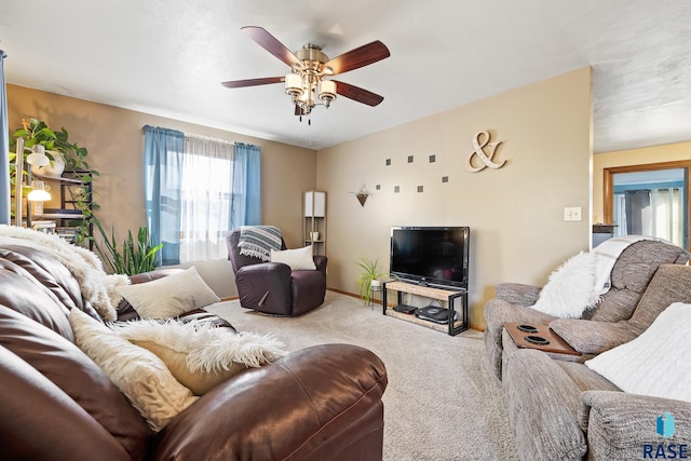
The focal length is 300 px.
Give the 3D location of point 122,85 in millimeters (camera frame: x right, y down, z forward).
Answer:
(-2192, -1423, 2951)

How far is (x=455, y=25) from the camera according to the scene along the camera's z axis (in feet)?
6.63

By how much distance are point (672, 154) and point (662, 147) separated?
17 cm

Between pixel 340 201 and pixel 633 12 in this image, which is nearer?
pixel 633 12

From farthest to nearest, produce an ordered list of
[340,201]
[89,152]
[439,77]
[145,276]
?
1. [340,201]
2. [89,152]
3. [439,77]
4. [145,276]

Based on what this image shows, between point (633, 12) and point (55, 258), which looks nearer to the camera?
point (55, 258)

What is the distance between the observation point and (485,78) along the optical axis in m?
2.74

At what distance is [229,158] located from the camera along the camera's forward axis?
171 inches

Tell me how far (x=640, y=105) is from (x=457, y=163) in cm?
202

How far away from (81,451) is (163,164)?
3.96 m

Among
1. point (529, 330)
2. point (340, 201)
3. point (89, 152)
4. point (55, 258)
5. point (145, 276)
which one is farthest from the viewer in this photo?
point (340, 201)

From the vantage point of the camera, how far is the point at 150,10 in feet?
6.24

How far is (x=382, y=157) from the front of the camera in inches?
169

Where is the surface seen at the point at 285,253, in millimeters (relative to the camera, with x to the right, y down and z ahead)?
(-821, 311, 4113)

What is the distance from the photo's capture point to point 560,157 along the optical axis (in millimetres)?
2680

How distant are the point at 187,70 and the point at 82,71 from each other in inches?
37.9

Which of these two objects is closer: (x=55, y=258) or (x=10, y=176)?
(x=55, y=258)

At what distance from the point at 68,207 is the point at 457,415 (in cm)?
416

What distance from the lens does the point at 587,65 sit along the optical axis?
2.50 m

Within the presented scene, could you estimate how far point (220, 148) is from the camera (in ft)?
14.0

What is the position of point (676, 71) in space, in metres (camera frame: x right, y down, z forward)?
(2.83, -1.36, 2.56)

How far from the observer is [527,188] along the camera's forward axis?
114 inches

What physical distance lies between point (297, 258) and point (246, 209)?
116 cm
